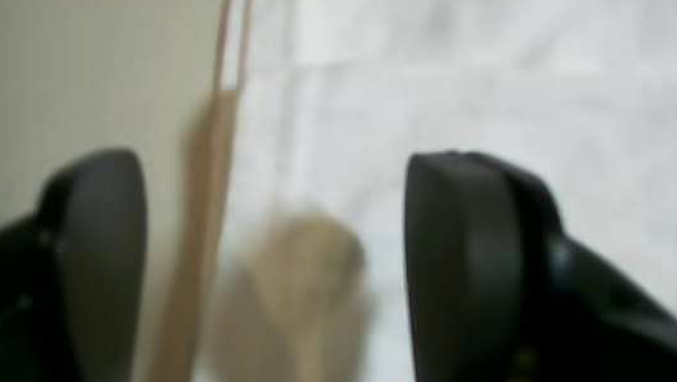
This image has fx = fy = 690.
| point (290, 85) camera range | 16.2 centimeters |
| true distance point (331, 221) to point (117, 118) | 6.0 centimeters |
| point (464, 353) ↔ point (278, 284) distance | 7.5 centimeters |
